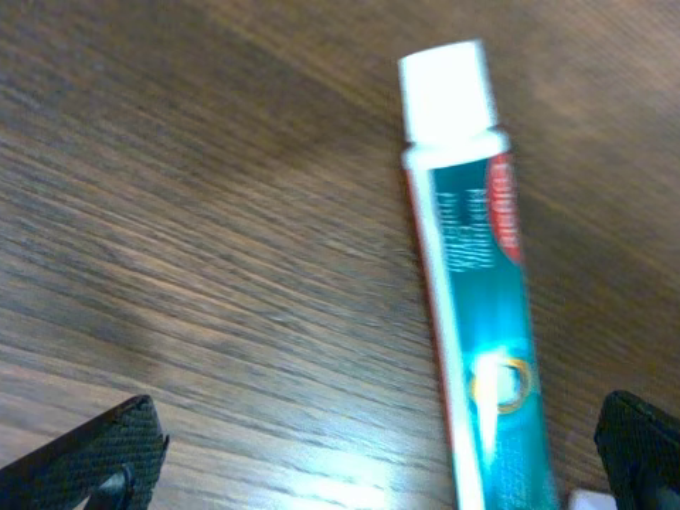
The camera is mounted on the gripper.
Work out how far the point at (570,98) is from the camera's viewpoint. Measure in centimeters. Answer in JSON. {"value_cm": 11.6}
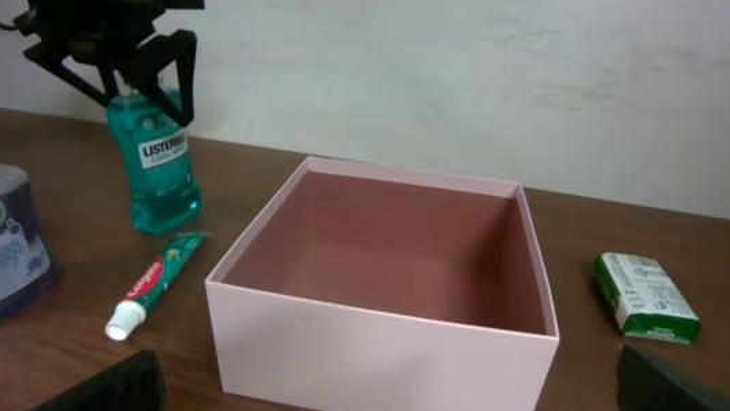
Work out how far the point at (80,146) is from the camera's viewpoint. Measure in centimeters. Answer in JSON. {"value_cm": 64.8}
